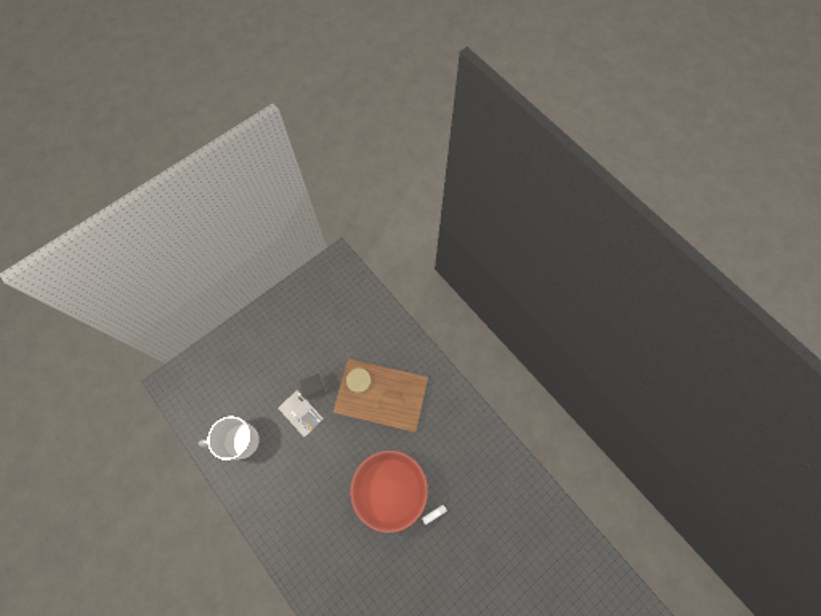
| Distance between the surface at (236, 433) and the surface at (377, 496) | 13 in |
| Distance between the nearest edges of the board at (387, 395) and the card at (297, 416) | 1 in |
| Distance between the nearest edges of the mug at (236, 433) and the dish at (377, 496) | 8 in |
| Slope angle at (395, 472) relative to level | 0° |
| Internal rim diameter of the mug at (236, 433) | 3 in |
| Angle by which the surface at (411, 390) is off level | 1° |
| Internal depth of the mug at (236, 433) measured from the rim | 3 in |
